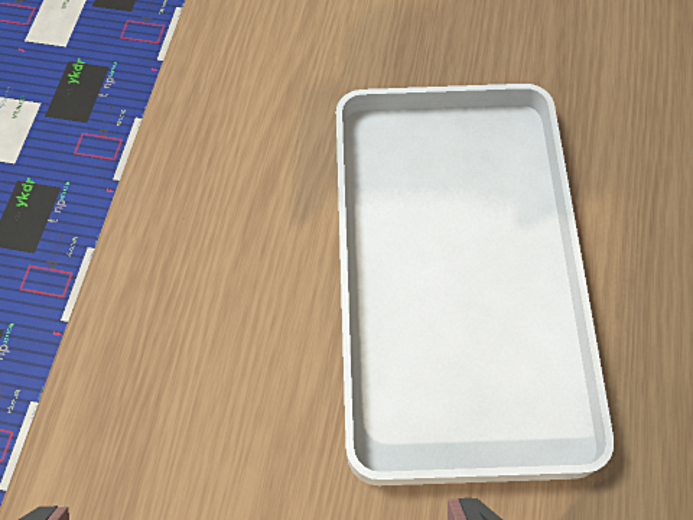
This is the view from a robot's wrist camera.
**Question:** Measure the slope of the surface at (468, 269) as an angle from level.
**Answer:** 0°.

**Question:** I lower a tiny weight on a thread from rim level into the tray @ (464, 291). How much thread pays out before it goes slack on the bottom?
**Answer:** 1.3 cm.

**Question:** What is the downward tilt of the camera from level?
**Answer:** 65°.

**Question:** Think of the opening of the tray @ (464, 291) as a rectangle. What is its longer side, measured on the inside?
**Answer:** 17.6 cm.

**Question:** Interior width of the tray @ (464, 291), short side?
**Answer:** 9.8 cm.

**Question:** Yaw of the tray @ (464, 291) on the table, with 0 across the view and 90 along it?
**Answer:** 88°.

